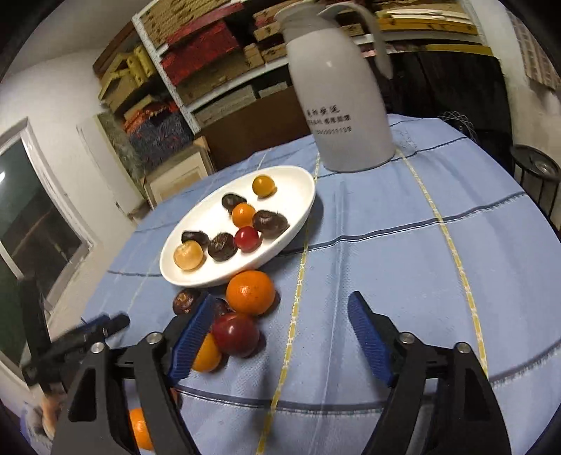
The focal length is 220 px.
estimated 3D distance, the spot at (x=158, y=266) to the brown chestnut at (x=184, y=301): 18.1 centimeters
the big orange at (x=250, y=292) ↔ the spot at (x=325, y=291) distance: 6.7 centimeters
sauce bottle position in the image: sauce bottle not visible
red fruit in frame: yes
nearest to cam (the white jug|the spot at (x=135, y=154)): the white jug
